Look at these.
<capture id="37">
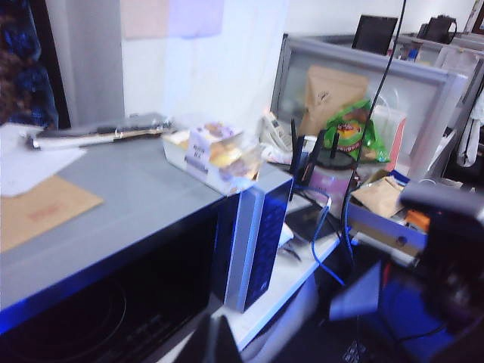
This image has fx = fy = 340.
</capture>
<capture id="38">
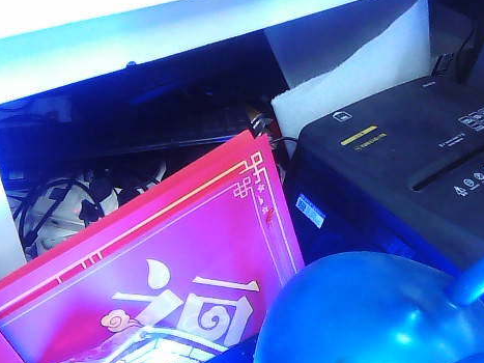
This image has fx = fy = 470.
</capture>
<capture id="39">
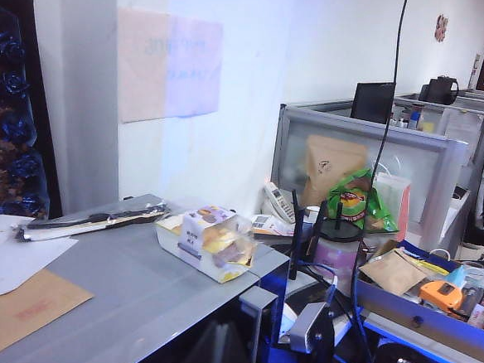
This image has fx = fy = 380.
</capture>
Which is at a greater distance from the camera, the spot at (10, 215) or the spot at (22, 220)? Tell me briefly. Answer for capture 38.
The spot at (22, 220) is deeper.
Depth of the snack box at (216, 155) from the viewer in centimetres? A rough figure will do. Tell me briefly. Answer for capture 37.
About 44 cm.
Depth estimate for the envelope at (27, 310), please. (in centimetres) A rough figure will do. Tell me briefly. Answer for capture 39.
Somewhere near 39 cm.
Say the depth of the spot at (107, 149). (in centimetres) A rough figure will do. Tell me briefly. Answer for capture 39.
The camera is 80 cm from the spot at (107, 149).
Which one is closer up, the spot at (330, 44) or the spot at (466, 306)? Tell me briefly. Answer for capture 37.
Going with the spot at (466, 306).
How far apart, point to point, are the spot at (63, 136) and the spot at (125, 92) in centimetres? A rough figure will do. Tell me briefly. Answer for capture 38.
Around 13 cm, point to point.
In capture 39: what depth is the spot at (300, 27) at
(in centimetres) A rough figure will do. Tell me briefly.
Somewhere near 141 cm.
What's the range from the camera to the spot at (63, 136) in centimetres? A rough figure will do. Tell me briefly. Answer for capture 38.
Looks like 77 cm.
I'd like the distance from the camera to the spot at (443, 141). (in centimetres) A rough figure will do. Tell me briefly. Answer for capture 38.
65 cm, roughly.
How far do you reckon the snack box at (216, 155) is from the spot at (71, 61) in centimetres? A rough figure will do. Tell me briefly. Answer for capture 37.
The distance is about 57 cm.
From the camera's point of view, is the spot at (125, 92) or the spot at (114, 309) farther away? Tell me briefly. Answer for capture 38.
Looks like the spot at (125, 92).
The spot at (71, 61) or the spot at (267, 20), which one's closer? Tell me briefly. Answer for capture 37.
The spot at (71, 61), it seems.
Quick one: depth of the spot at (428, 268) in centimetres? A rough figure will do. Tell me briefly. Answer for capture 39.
The camera is 94 cm from the spot at (428, 268).
